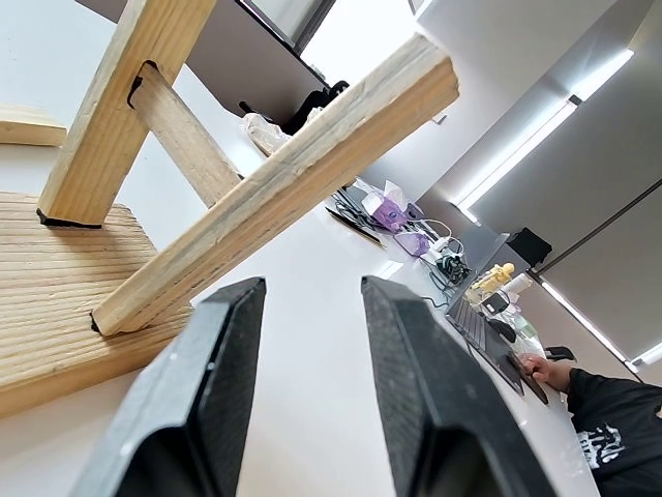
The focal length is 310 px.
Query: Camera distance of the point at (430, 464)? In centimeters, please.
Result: Depth: 5.7 cm.
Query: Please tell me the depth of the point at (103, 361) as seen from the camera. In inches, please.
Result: 6.6 in.
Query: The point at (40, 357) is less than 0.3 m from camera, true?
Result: Yep
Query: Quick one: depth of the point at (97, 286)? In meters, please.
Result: I'd estimate 0.190 m.
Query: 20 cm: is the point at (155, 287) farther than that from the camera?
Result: Nope
